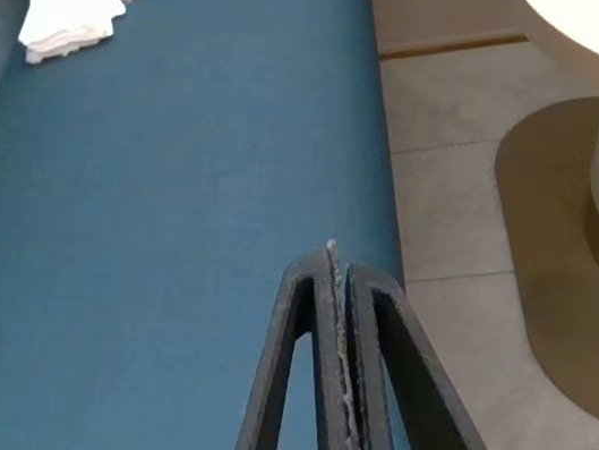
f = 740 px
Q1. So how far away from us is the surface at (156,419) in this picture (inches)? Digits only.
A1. 26.0

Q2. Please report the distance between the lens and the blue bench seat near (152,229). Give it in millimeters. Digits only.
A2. 827

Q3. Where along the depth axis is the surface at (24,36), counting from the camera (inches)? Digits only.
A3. 43.3

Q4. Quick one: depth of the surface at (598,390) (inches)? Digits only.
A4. 39.0

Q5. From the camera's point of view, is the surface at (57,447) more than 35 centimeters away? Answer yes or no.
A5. Yes

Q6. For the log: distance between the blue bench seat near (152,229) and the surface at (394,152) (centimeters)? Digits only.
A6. 65.8

